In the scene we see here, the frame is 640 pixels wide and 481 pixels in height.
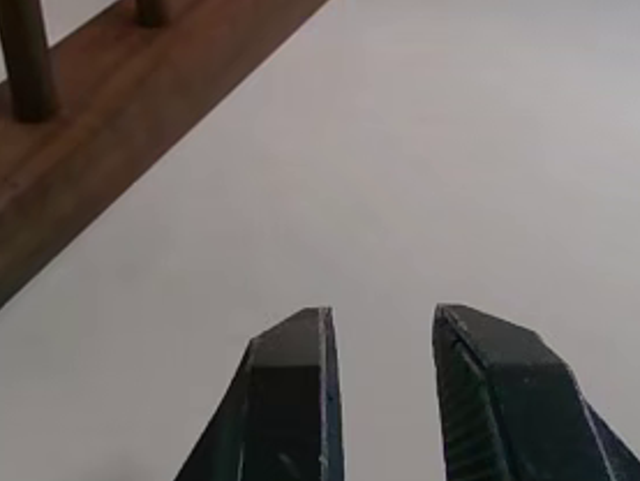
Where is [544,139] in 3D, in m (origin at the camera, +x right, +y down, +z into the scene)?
(0.050, -0.022, 0.204)

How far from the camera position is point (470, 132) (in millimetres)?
204

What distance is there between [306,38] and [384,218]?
0.07 m

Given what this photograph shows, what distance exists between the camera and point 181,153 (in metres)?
0.20

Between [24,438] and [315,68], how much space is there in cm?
11.5

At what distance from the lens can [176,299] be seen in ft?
0.54

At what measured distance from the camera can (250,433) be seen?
0.07 m

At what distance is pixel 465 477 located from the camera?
0.260 ft

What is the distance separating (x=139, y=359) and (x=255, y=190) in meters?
0.05

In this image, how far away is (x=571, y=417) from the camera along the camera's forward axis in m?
0.07

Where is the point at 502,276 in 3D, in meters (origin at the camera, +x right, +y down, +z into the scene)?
(0.034, 0.007, 0.173)

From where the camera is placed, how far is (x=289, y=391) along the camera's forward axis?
7.7 centimetres

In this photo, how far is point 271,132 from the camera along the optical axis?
200mm

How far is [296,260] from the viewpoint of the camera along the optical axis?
0.17 metres

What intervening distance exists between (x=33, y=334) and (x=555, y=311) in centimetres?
9.2

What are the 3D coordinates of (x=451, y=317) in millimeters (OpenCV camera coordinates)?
(13, 8, 91)
